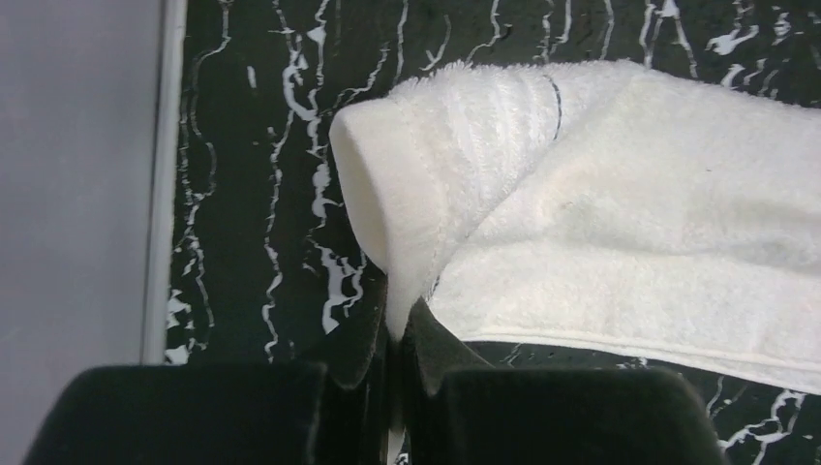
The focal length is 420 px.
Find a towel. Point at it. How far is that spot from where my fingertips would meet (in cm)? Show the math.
Where the fingertips would meet: pixel (397, 289), depth ≈ 14.9 cm
Towel: pixel (583, 198), depth ≈ 20.6 cm
Ahead = object depth - fingertip depth = 20.6 - 14.9 = 5.7 cm
Right of the fingertips ≈ 9.1 cm
Down from the fingertips ≈ -3.8 cm
Straight-line distance = √(ahead² + right² + down²) = √(5.7² + 9.1² + (-3.8)²) = 11.4 cm
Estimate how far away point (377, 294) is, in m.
0.129
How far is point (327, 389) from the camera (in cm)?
3.9
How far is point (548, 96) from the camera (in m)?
0.170
